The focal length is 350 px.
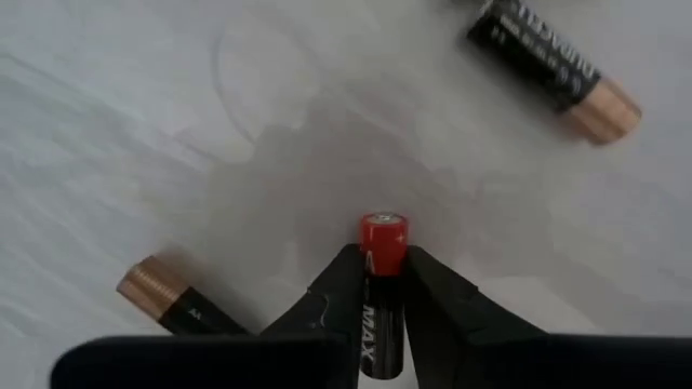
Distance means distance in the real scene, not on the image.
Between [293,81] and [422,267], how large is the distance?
6.1 centimetres

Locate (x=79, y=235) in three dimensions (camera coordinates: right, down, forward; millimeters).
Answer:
(-87, 12, 112)

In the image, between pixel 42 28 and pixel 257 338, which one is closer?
pixel 257 338

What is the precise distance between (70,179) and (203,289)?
5.3 cm

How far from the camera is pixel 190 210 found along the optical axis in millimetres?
108

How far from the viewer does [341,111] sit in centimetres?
9.9

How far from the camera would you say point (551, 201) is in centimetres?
10.1

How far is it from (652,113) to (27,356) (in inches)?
8.36

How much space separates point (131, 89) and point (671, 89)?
0.150m

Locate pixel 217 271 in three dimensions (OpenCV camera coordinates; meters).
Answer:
(-0.042, 0.024, 0.111)

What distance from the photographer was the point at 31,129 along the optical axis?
0.105 metres

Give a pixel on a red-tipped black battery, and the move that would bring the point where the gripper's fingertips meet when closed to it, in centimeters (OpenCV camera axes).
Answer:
(382,240), offset (-0.2, -0.7, -1.7)

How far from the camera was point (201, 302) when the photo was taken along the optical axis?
107mm

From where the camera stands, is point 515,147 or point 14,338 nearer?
point 515,147

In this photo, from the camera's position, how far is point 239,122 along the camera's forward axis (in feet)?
0.332

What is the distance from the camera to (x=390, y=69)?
9.6 centimetres

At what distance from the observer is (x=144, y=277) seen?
103 millimetres
